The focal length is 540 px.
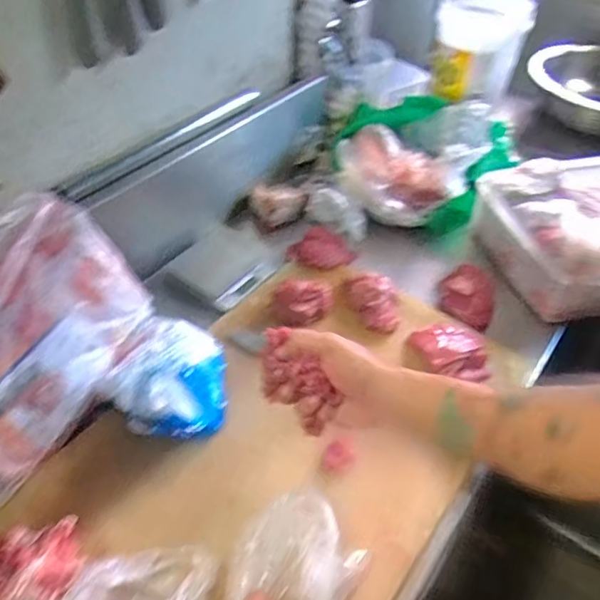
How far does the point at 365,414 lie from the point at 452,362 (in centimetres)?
19.4

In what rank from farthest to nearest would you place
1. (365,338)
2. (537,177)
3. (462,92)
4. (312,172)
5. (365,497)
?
(462,92) > (312,172) > (537,177) > (365,338) > (365,497)

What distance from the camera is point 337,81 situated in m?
0.968

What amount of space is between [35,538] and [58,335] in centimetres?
20.0

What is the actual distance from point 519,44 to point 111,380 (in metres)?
0.993

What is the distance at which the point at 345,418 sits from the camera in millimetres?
498

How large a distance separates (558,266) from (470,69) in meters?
0.608

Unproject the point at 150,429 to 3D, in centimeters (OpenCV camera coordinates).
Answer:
(-15.1, 13.1, 54.4)

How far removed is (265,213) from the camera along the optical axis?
88.4cm

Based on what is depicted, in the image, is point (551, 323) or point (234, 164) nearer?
point (551, 323)

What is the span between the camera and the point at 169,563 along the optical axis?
18.71 inches

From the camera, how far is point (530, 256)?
2.379 ft

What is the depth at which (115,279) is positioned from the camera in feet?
2.073

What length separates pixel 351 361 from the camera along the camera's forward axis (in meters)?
0.482

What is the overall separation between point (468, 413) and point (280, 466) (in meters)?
0.209

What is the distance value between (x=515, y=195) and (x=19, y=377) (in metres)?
0.701

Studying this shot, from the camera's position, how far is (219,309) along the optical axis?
2.412ft

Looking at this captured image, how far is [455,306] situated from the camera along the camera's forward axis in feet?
2.406

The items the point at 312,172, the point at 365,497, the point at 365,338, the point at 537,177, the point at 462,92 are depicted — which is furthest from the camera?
the point at 462,92

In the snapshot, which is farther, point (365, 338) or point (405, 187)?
point (405, 187)

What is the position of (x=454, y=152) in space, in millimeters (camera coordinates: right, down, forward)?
(253, -240, 874)

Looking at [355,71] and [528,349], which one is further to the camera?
[355,71]

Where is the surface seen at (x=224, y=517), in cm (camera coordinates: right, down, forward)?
(-7.4, 21.4, 52.6)
